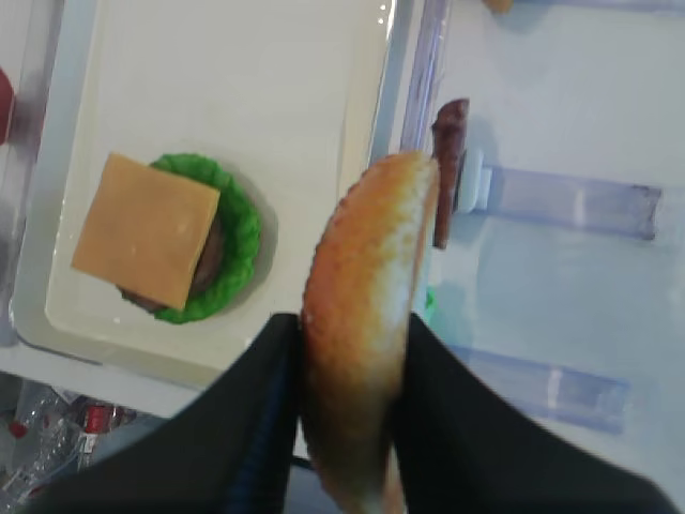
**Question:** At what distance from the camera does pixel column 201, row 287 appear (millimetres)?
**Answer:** 351 mm

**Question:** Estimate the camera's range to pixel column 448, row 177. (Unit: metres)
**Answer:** 0.265 m

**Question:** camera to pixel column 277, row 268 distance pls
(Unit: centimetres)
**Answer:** 38.0 cm

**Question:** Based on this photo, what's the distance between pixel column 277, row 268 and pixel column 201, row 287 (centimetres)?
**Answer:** 5.6 cm

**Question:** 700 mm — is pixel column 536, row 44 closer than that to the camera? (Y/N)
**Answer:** Y

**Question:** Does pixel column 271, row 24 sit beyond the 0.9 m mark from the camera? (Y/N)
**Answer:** N

